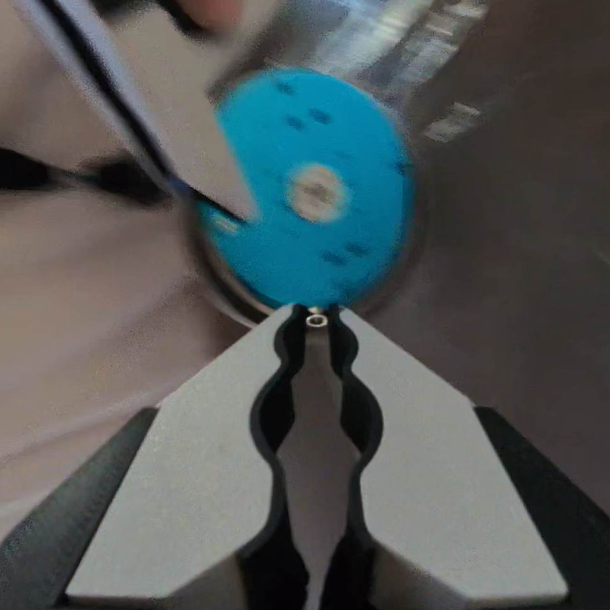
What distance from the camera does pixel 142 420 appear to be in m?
0.092

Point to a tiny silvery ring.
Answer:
[315,320]

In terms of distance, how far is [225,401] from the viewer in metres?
0.096

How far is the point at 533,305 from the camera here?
18.3cm

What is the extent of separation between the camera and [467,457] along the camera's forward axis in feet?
0.265

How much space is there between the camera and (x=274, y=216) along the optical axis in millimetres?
179

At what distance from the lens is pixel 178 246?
11.69 inches

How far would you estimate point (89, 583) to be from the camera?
0.062 meters

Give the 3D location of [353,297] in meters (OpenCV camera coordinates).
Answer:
(0.019, -0.001, 0.195)

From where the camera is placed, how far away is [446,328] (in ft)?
0.686
